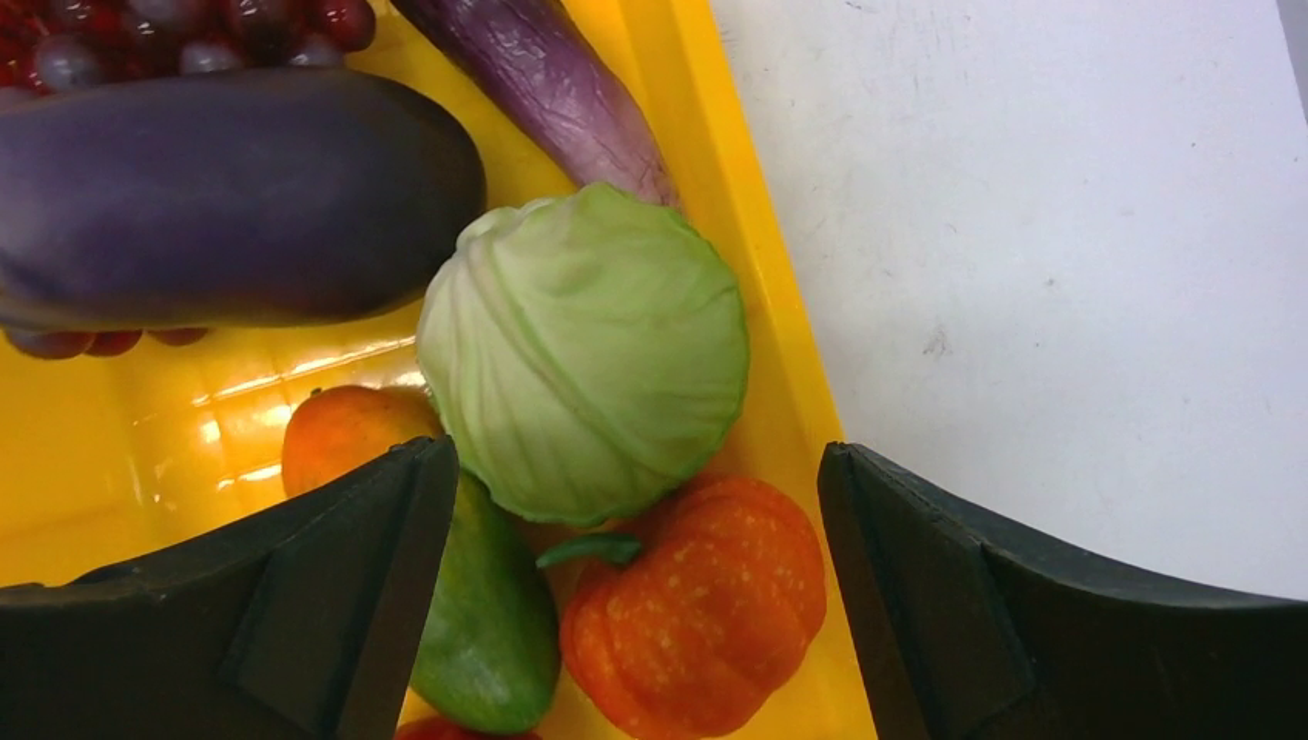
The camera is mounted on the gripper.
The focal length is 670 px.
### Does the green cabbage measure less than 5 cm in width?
No

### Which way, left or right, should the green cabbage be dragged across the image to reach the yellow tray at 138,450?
left

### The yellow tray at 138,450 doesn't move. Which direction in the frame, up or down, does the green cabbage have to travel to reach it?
down

